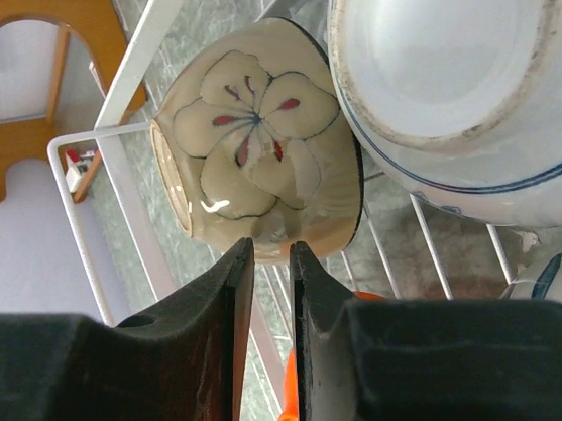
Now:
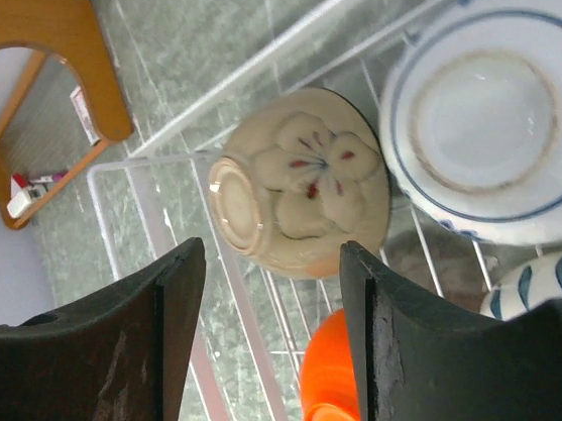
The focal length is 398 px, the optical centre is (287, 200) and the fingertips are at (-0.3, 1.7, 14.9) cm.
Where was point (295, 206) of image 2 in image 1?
[223, 177]
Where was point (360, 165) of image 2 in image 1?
[310, 115]
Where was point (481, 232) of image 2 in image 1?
[462, 208]
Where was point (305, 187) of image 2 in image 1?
[231, 151]
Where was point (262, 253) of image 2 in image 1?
[202, 236]
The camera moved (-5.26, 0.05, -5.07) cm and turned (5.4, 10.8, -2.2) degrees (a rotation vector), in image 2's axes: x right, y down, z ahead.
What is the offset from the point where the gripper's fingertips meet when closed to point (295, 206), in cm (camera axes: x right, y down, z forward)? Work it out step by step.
In image 1: (223, 177)
Lens distortion: small
Corrected for the turn = (223, 177) rotated by (-5.4, -10.8, 2.2) degrees = (143, 210)
Disparity in x = 143 - 295 = -152 px
Pixels from centre = 143 - 287 = -144 px
Depth = (focal length * move right - pixels from centre * move ahead) / disparity = (398 * (-5.26) - (-144) * (-5.07)) / (-152) = (-2093.48 - 730.08) / (-152) = -2823.56 / (-152) = 18.6 cm
Right of the camera = (x - centre x) * depth / focal length = (295 - 287) * 18.6 / 398 = 0.4 cm
Down from the camera = (y - centre y) * depth / focal length = (206 - 200) * 18.6 / 398 = 0.3 cm
From the fingertips = (right, down, depth) - fingertips = (0.4, 0.3, 18.6) - (-0.3, 1.7, 14.9) = (0.7, -1.4, 3.7) cm
Would the fingertips close on that exact spot? no
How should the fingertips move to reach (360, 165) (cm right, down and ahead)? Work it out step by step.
In image 1: (310, 115)
Lens distortion: small
Corrected for the turn = (310, 115) rotated by (-5.4, -10.8, 2.2) degrees = (237, 153)
Disparity in x = 237 - 360 = -123 px
Pixels from centre = 237 - 287 = -50 px
Depth = (focal length * move right - pixels from centre * move ahead) / disparity = (398 * (-5.26) - (-50) * (-5.07)) / (-123) = (-2093.48 - 253.5) / (-123) = -2346.98 / (-123) = 19.1 cm
Right of the camera = (x - centre x) * depth / focal length = (360 - 287) * 19.1 / 398 = 3.5 cm
Down from the camera = (y - centre y) * depth / focal length = (165 - 200) * 19.1 / 398 = -1.7 cm
From the fingertips = (right, down, depth) - fingertips = (3.5, -1.7, 19.1) - (-0.3, 1.7, 14.9) = (3.8, -3.4, 4.2) cm
Would the fingertips close on that exact spot? no
